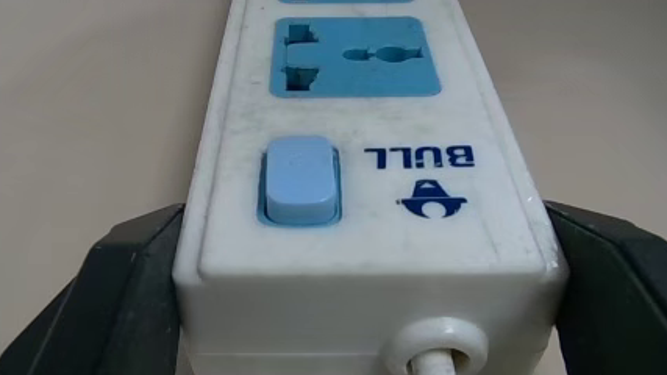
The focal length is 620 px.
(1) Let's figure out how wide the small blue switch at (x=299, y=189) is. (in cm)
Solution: 1.1 cm.
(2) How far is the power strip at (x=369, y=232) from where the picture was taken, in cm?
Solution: 8.8 cm.
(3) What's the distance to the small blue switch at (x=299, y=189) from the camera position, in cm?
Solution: 8.9 cm.
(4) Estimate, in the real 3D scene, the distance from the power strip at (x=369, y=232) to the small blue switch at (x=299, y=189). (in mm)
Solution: 12 mm.
